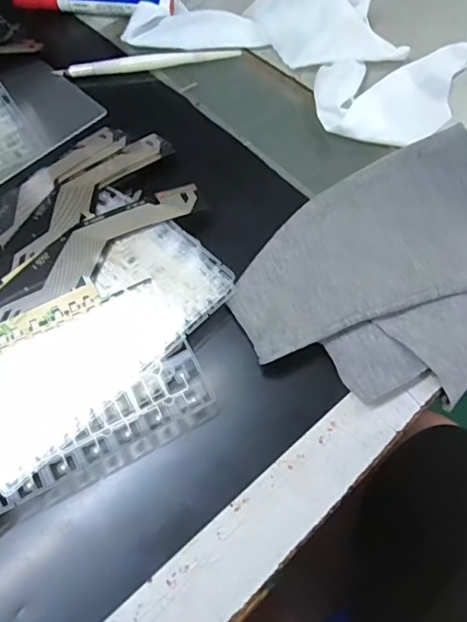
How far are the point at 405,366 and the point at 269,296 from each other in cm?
8.2

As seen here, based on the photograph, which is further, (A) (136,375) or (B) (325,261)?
(B) (325,261)

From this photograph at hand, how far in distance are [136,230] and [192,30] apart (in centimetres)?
22.2

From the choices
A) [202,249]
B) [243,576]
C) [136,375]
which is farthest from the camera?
[202,249]

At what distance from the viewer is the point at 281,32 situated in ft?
1.263

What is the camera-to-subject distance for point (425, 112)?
0.354 meters

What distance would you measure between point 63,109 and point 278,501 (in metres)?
0.306

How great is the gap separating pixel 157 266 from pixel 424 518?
18.76 inches

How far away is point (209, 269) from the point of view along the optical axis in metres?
0.278

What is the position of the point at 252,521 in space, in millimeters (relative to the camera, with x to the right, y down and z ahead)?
(9, 100, 236)

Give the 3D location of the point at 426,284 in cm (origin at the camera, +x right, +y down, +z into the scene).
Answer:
(11.1, -1.6, 28.4)

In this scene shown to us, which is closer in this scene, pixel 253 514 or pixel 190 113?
pixel 253 514

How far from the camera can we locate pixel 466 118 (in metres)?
0.352

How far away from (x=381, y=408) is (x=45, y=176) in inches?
9.77

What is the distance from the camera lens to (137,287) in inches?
10.64

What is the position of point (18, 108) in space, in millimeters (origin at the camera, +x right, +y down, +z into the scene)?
(-151, -143, 348)

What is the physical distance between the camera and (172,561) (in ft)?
0.754

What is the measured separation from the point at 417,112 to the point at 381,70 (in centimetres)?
5.1

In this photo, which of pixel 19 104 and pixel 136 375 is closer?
pixel 136 375

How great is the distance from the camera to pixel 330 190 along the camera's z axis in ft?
0.988

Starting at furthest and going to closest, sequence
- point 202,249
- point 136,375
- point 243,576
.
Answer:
point 202,249, point 136,375, point 243,576

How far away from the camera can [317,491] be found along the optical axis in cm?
24.1

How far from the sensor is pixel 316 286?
281 millimetres
